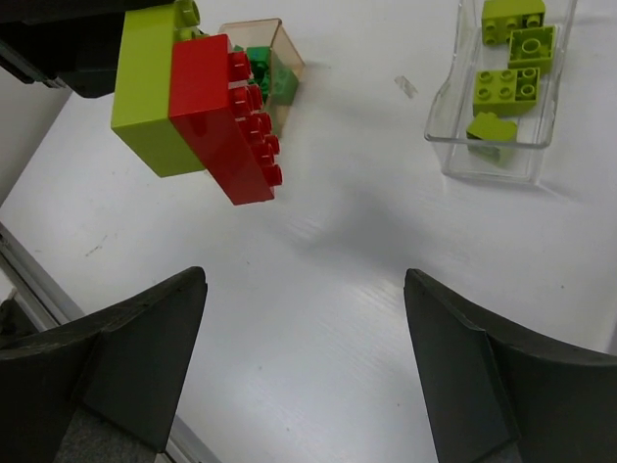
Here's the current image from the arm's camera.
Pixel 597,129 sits 28 cm from the camera.
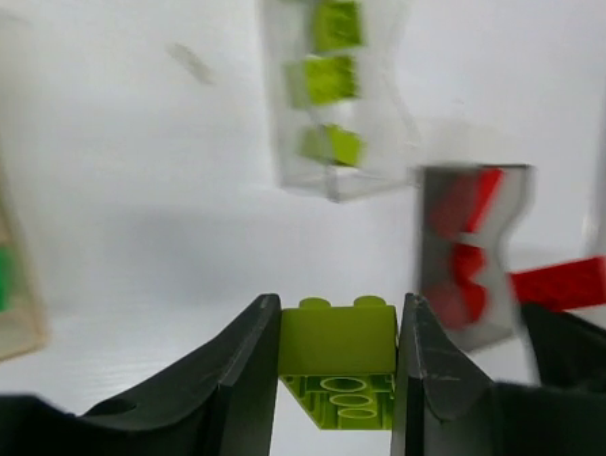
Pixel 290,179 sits 39 cm from the camera.
